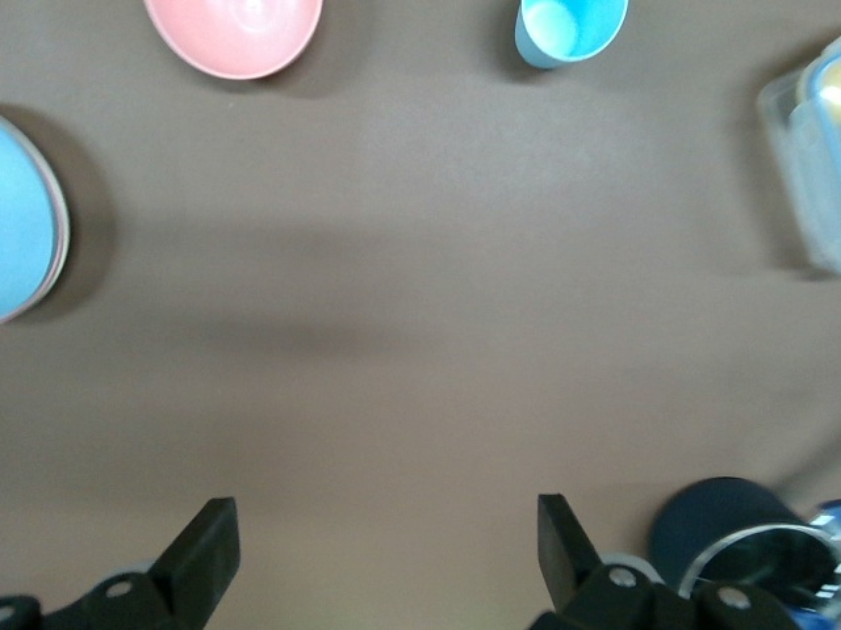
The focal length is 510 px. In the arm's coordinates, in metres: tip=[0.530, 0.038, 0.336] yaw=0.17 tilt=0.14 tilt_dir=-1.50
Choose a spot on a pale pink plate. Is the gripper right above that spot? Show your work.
Pale pink plate: at (229, 38)
Where the gripper would land: (413, 291)
Offset right in the picture ≈ -0.150 m
Offset up in the picture ≈ 0.222 m
Picture right, in the arm's axes = (cos(yaw), sin(yaw)) = (cos(0.17), sin(0.17)) = (0.986, 0.169)
Picture up, in the arm's axes = (-sin(yaw), cos(yaw)) = (-0.169, 0.986)
Move = offset right × picture right + offset up × picture up = -0.150 × (0.986, 0.169) + 0.222 × (-0.169, 0.986) = (-0.185, 0.194) m
Target = tip + move = (0.530, 0.038) + (-0.185, 0.194) = (0.345, 0.232) m
Length of the move = √((-0.185)² + 0.194²) = 0.268 m
Lined up (within 0.02 m)? 0.268 ≥ 0.02, so no
